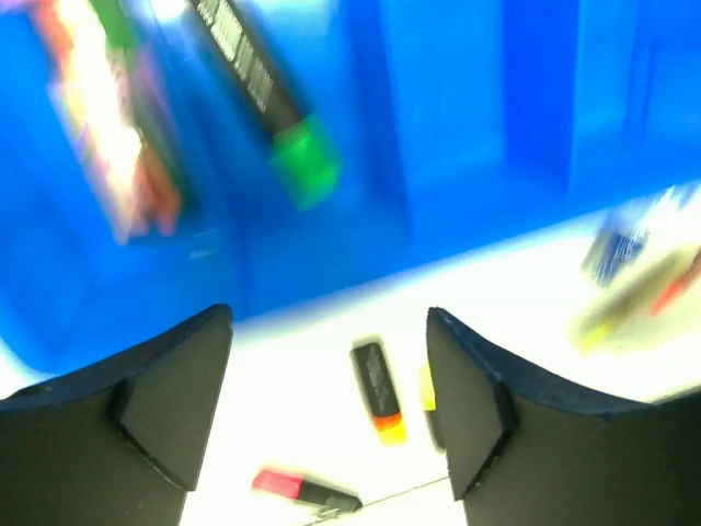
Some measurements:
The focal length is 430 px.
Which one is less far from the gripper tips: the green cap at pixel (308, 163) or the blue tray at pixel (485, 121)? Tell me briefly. The answer is the green cap.
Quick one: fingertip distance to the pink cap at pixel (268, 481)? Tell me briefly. About 10.4 in.
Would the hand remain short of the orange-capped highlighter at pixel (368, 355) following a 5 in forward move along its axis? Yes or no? no
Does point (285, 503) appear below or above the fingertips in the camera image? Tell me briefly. In the camera image, point (285, 503) is below the fingertips.
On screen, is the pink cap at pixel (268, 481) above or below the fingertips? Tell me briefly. In the picture, the pink cap at pixel (268, 481) is below the fingertips.
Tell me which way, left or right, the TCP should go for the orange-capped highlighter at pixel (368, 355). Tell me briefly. Right.
